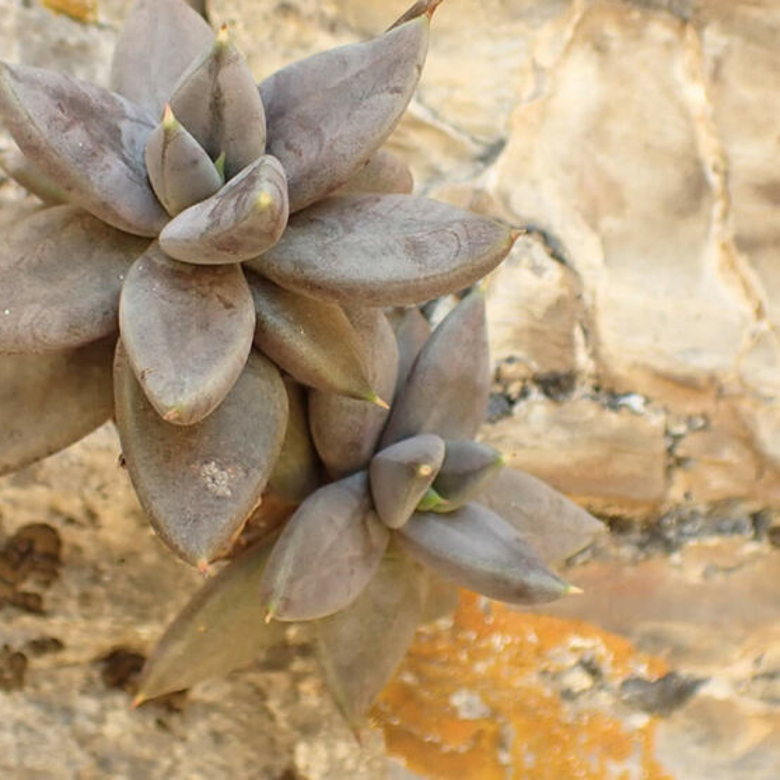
<question>gripper aperture needed for the gray-purple leaf near 384,251?</question>
<answer>13 mm</answer>
